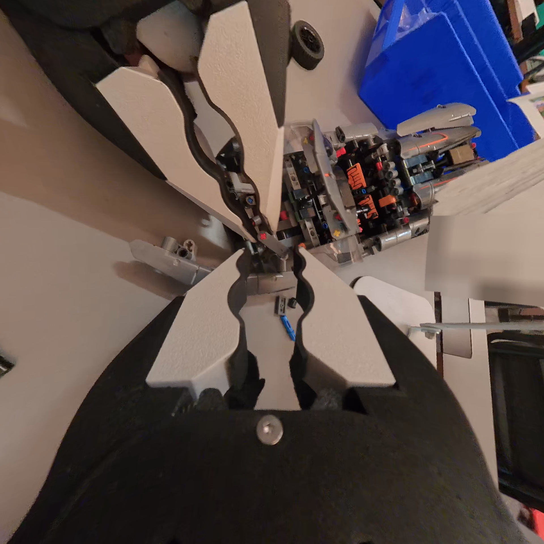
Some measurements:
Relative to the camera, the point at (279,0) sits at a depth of 79 millimeters.
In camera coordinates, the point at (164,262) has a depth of 134 millimeters.
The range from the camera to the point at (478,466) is 48 millimeters.
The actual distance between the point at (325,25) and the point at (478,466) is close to 433 millimeters.
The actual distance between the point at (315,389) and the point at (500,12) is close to 3385 millimeters.
